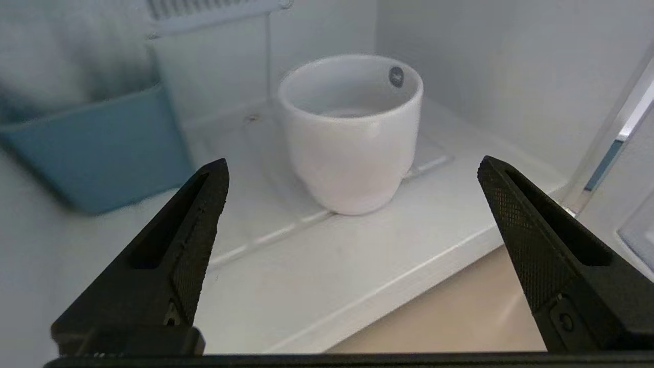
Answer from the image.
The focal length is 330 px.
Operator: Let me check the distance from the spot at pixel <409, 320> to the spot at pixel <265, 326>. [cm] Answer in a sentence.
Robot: The distance from the spot at pixel <409, 320> to the spot at pixel <265, 326> is 10 centimeters.
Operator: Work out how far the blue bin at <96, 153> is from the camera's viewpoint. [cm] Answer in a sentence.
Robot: The z-distance from the camera to the blue bin at <96, 153> is 20 centimeters.
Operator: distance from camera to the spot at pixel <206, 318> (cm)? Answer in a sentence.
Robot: The estimated depth of the spot at pixel <206, 318> from the camera is 17 centimeters.
